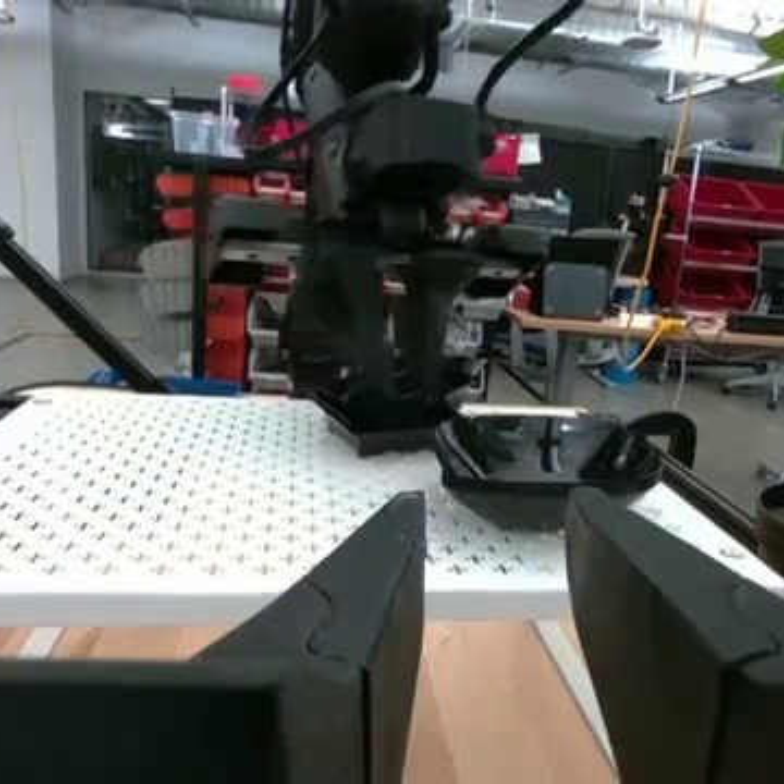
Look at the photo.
How far is the gripped square dish at x=375, y=414 laterally from where the fingertips are?
1: right by 33 millimeters 2: left by 33 millimeters
2: left by 33 millimeters
Quick one: depth of the gripped square dish at x=375, y=414?
1: 555 millimeters 2: 354 millimeters
2: 354 millimeters
